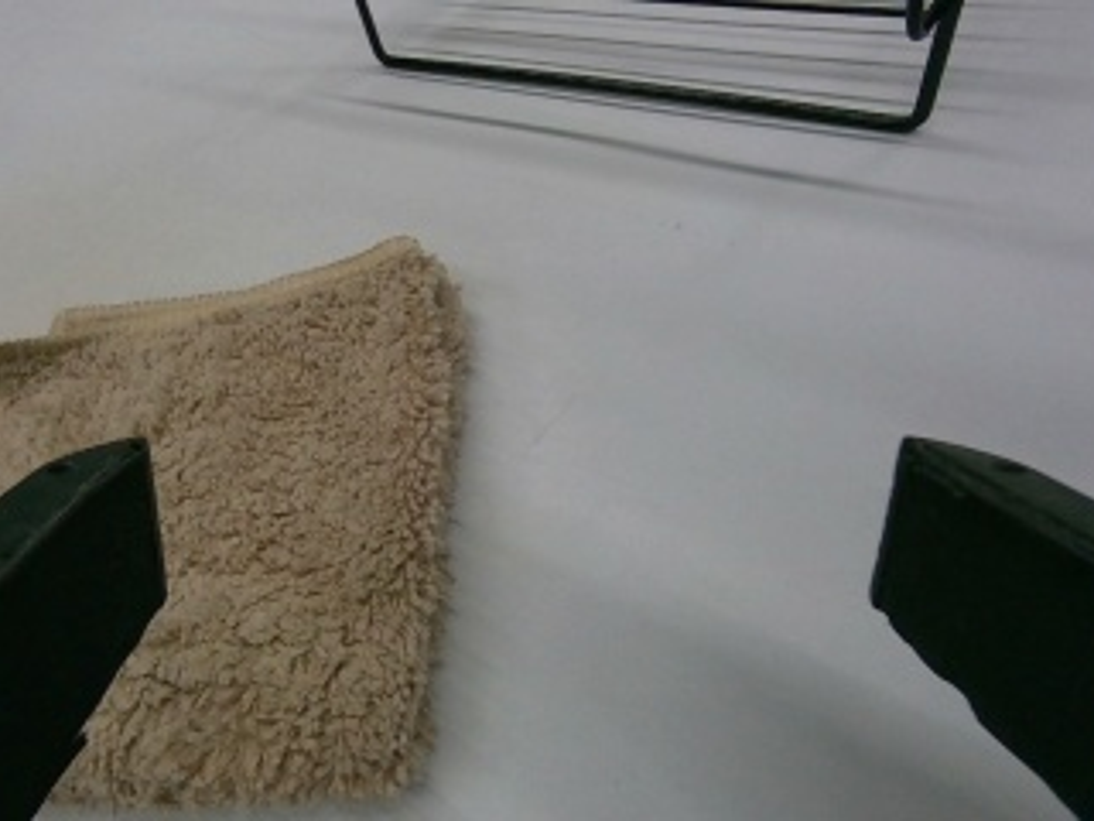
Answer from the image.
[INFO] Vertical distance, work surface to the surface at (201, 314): 0.015 m
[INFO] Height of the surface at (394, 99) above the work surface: 0.000 m
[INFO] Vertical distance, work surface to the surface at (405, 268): 0.015 m
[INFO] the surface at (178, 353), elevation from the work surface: 0.015 m
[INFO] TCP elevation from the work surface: 0.045 m
